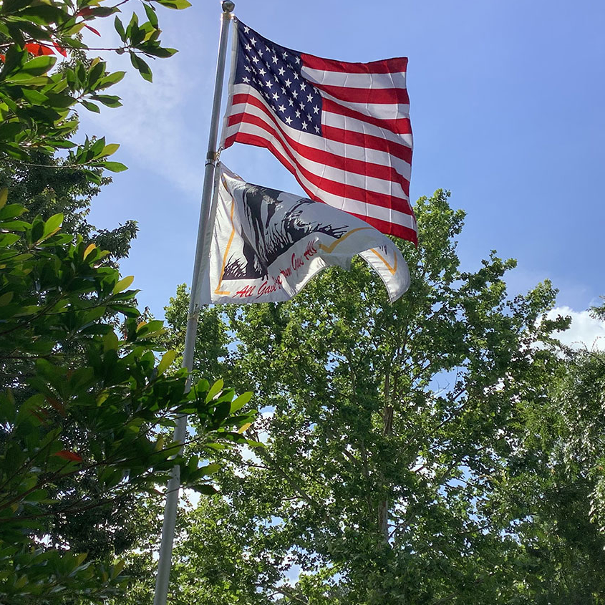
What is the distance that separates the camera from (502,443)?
52.0 ft

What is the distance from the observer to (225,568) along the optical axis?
15079 millimetres

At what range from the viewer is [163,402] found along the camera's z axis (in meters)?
2.82

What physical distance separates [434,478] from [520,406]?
2.86 meters

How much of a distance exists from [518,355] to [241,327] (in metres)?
7.85

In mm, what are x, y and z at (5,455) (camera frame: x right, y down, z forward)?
(-1188, 613, 2645)

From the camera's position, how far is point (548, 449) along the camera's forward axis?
13219 millimetres

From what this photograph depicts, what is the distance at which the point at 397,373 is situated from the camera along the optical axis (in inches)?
723

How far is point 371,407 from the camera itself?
610 inches

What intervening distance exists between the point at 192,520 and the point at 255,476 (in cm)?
219

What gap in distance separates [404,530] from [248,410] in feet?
43.3

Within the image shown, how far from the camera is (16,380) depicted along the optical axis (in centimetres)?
1442

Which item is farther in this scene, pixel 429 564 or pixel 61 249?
pixel 429 564

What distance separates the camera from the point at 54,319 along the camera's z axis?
9.82 feet

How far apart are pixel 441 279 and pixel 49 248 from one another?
16.0m

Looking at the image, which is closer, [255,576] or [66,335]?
[66,335]

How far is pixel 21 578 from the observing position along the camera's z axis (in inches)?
107

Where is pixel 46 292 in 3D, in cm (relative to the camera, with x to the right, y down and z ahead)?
(-119, -5, 309)

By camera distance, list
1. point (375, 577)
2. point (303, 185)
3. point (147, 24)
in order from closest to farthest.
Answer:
1. point (147, 24)
2. point (303, 185)
3. point (375, 577)

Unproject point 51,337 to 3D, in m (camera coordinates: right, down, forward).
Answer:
(-1.14, 0.16, 3.02)

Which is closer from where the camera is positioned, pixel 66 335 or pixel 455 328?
pixel 66 335

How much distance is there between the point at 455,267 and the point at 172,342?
26.4 feet

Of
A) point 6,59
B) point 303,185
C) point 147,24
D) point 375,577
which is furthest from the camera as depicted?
point 375,577
